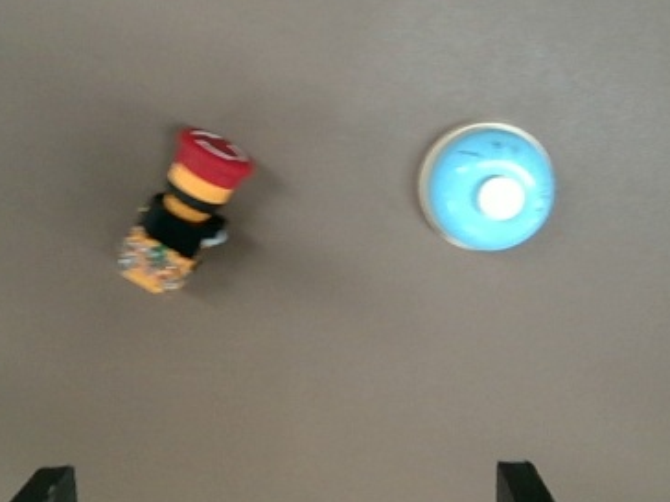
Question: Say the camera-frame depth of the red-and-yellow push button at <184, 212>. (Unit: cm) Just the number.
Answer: 33.4

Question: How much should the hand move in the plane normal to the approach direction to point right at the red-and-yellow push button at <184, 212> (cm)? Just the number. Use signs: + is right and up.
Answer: [-5.7, 4.2]

